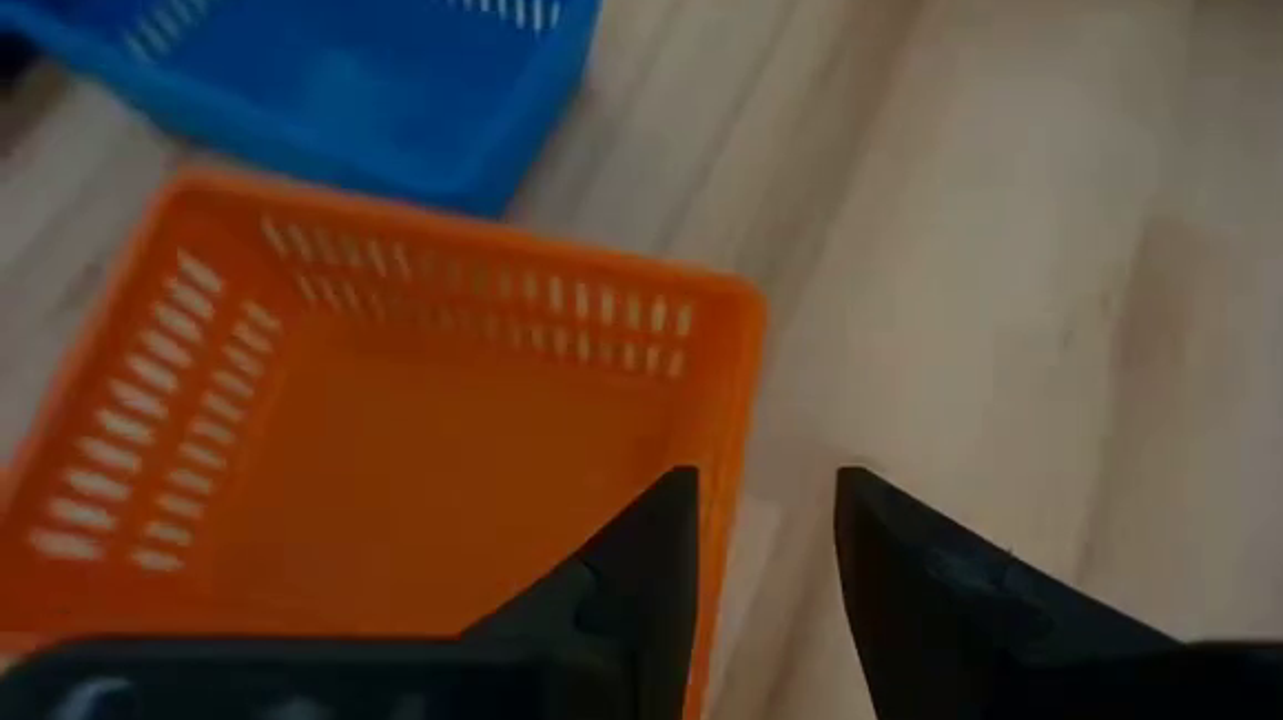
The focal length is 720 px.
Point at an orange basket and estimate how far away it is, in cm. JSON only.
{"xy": [382, 388], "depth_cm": 21.9}
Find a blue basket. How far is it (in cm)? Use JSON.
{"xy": [382, 85], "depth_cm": 25.5}
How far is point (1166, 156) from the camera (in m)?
0.29
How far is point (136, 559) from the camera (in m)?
0.17
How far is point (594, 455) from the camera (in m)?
0.22
